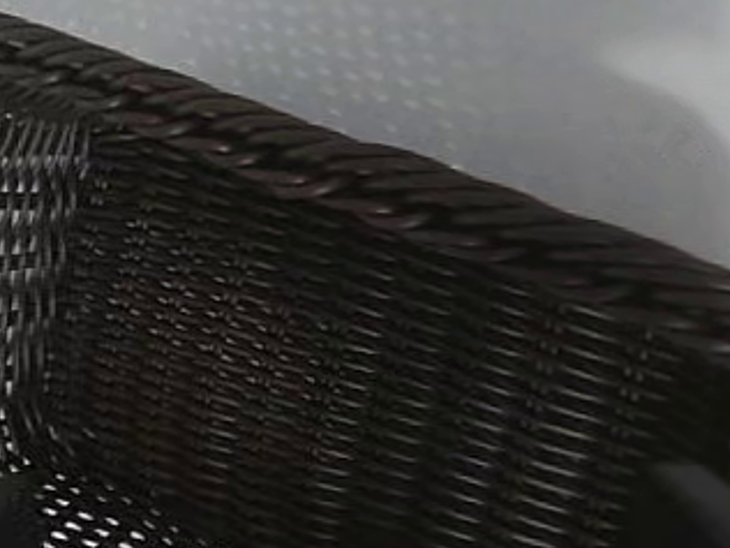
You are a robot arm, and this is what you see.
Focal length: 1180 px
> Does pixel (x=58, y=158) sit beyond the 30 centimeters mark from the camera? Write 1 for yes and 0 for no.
1
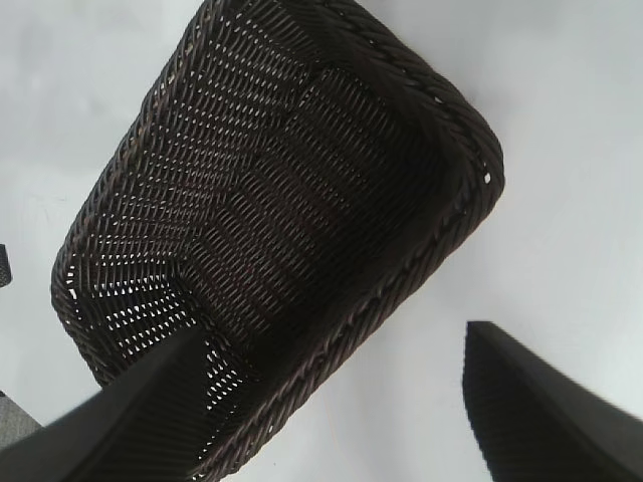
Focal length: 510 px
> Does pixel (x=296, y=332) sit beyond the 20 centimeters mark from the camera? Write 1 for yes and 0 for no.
1
